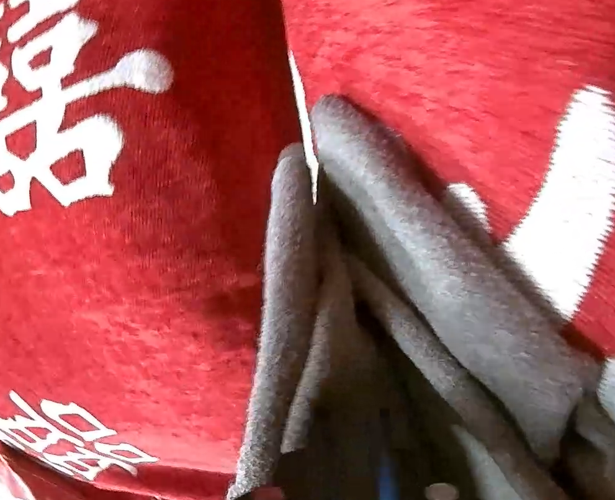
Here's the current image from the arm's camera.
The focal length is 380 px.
Q: red cushion visible?
A: yep
Q: Point to the grey garment, then give the depth in centimetres.
A: x=422, y=274, 11cm
Q: Say the depth of the spot at pixel x=450, y=324. (Unit: centimetres)
A: 11cm
Q: Find the distance between the spot at pixel x=107, y=245 and the spot at pixel x=42, y=195. (Unit: centimetres)
A: 7cm
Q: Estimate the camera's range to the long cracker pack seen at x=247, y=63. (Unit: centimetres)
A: There isn't a long cracker pack in this view.
